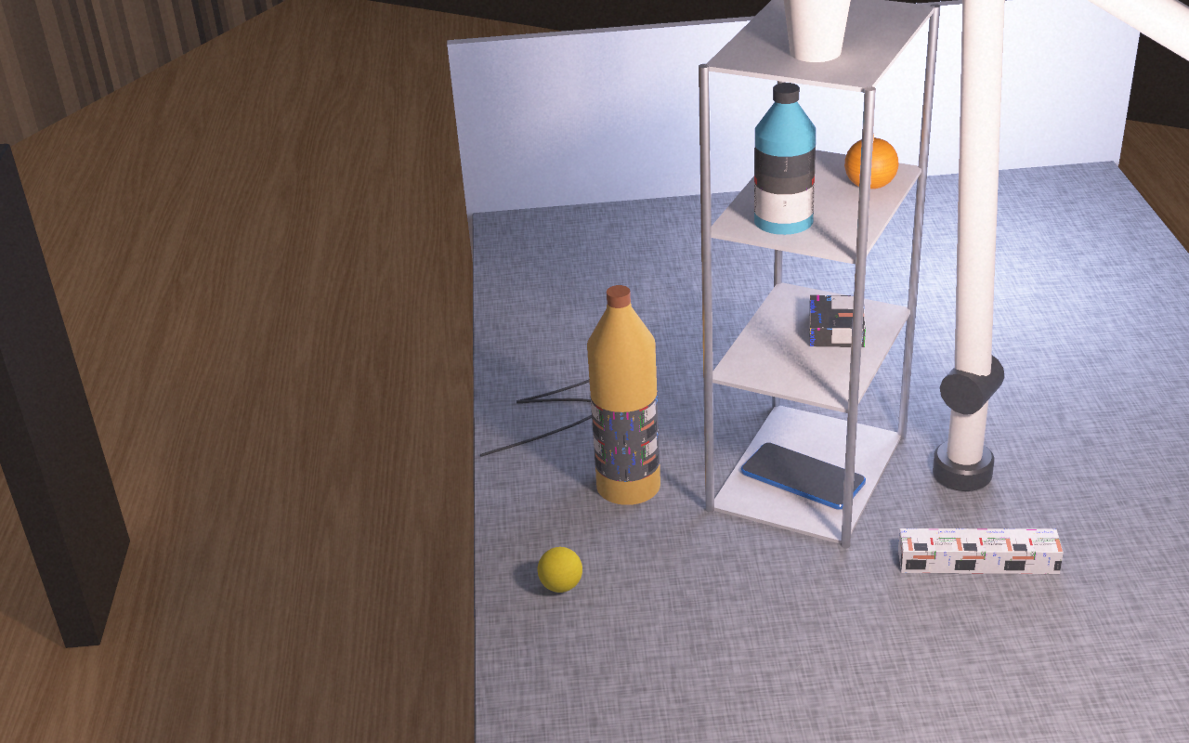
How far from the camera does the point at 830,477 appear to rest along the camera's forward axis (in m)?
2.00

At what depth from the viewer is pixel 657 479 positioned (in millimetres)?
2005

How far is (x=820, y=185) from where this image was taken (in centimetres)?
182.5

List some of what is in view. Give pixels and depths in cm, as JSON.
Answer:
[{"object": "ball", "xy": [559, 569], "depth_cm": 182.8}]

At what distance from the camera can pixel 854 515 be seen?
6.382 feet

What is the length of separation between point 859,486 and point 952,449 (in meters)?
0.13

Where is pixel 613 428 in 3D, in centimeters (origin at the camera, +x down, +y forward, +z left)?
(7.5, 192.9, -2.5)

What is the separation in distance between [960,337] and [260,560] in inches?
71.01

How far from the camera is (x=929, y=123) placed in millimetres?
1814

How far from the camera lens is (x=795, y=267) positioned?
2.49 metres

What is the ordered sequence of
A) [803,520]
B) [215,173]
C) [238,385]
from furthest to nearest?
[215,173] → [238,385] → [803,520]

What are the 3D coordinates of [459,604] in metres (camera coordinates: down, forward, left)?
(0.475, 3.018, 0.276)

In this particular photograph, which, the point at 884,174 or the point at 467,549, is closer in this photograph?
the point at 884,174

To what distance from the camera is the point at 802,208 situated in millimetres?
1714

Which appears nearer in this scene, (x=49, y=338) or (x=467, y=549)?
(x=49, y=338)

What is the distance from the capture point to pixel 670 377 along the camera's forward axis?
2.24m

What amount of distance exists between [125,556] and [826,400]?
193.8 cm

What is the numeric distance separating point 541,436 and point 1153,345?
94.2 centimetres
